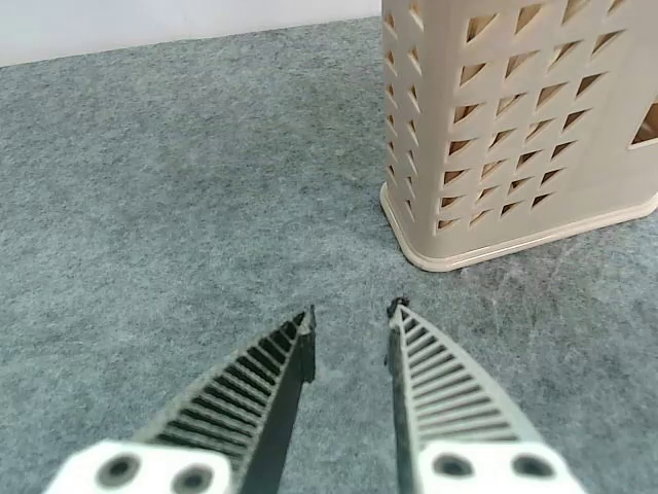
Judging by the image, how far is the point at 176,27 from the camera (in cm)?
41.0

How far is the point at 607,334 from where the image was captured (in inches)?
8.16

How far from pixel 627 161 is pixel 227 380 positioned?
202 mm

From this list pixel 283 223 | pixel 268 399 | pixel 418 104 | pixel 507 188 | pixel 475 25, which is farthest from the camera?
pixel 283 223

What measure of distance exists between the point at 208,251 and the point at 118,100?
18.4 cm

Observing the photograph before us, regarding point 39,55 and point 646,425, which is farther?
point 39,55

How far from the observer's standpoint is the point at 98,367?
224 millimetres

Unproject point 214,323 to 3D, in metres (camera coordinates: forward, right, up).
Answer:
(0.232, -0.057, -0.039)

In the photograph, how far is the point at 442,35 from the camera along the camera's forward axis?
14.3cm

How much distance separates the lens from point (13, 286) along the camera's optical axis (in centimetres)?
26.0

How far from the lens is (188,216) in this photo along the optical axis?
280 millimetres

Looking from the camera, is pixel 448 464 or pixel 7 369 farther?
pixel 7 369

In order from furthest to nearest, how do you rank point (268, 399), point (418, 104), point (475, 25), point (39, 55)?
point (39, 55)
point (418, 104)
point (475, 25)
point (268, 399)

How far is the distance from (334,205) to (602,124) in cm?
14.0

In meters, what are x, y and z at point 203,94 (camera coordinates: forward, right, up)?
(0.359, -0.097, 0.117)

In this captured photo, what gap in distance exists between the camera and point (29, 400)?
217 mm

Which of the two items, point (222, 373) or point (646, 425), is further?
point (646, 425)

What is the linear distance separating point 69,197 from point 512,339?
27.7 cm

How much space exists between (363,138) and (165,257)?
14.7 cm

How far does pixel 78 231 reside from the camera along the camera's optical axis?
0.28 metres

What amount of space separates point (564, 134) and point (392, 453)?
0.14 meters

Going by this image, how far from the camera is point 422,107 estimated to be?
17.1 cm

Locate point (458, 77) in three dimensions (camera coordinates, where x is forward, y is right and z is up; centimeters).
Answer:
(15.1, 4.2, 5.4)
